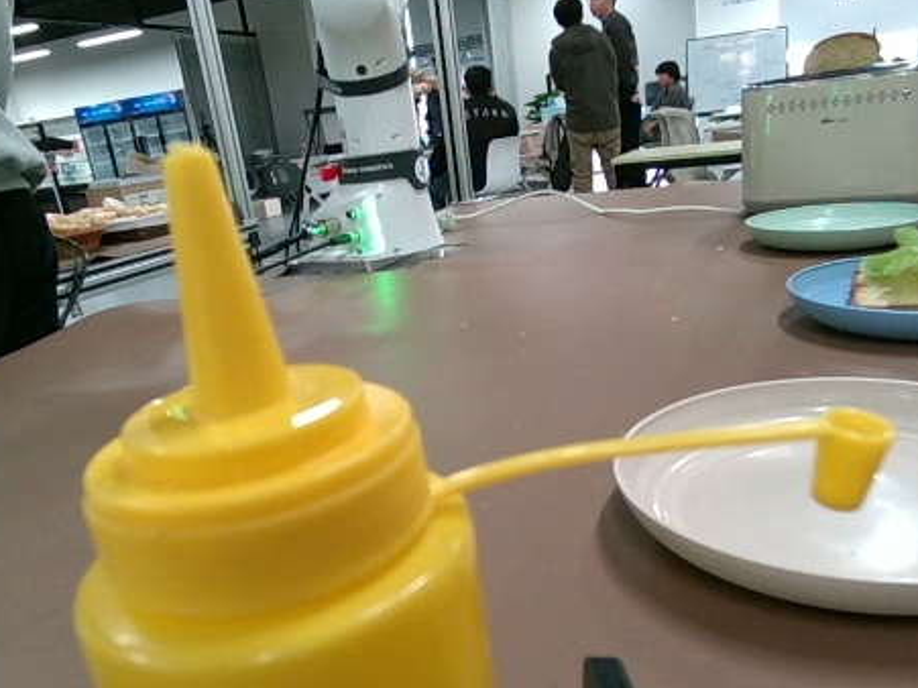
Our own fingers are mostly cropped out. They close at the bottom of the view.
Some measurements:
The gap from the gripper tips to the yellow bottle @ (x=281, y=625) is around 9.3cm.
